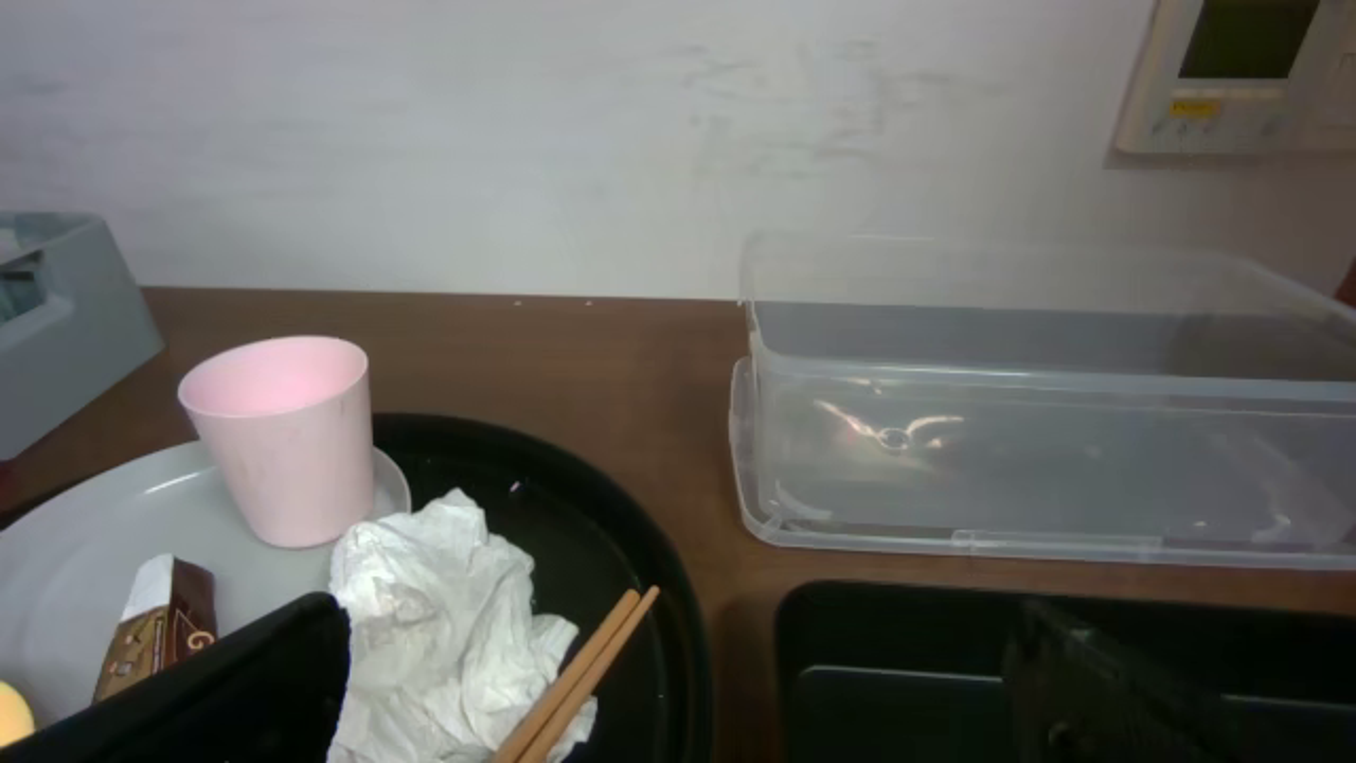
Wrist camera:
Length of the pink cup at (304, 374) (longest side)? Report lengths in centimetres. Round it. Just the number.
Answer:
10
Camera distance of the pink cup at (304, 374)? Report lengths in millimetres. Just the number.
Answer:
342
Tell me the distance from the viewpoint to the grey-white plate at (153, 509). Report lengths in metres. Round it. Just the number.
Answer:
0.35
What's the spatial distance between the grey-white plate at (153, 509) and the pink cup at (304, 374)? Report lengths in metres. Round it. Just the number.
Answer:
0.11
